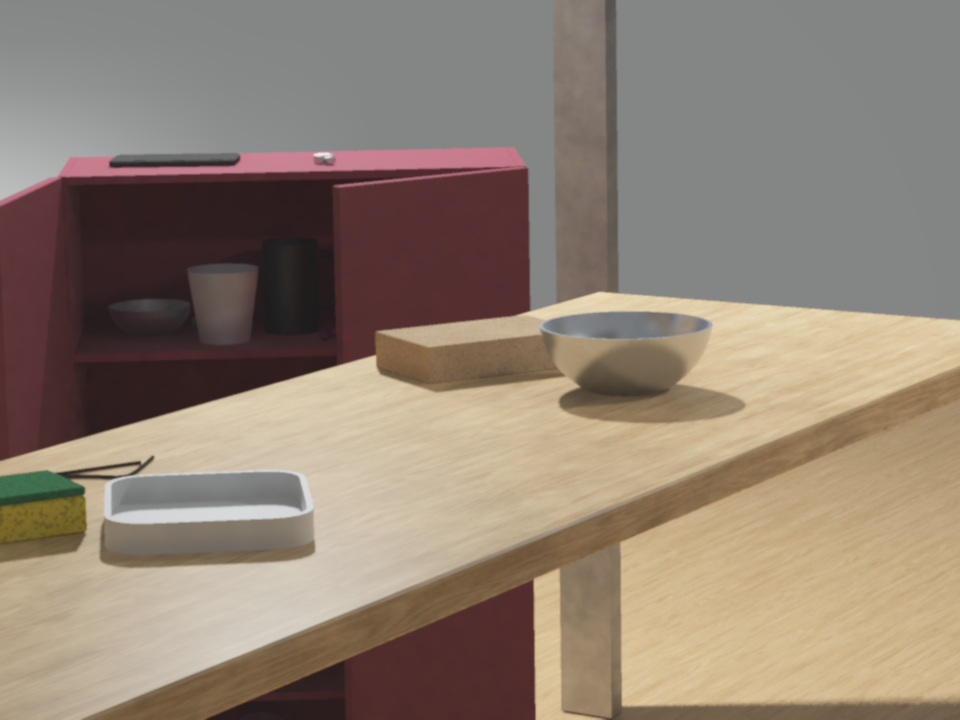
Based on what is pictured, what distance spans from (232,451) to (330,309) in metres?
1.429

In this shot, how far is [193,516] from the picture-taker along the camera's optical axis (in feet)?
7.171

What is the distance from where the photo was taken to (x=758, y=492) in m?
5.758

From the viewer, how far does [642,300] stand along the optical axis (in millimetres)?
3130

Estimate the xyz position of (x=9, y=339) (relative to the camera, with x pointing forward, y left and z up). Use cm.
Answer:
(337.4, 51.8, 2.3)

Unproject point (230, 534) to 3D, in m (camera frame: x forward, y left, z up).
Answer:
(2.092, 0.170, -0.119)

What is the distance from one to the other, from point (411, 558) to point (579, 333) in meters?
0.669

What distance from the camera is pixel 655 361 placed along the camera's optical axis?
258.3 cm

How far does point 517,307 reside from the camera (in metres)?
3.626

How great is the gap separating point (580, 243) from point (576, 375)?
5.357 ft

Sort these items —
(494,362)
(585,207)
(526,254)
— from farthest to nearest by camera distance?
(585,207) > (526,254) > (494,362)

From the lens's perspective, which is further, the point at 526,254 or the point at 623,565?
the point at 623,565

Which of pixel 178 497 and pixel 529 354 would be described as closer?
pixel 178 497

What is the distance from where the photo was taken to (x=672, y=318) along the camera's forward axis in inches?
106.28

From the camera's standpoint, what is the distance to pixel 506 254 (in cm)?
360.6

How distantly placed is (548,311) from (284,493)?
2.848 ft

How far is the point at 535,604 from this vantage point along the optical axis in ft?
16.317

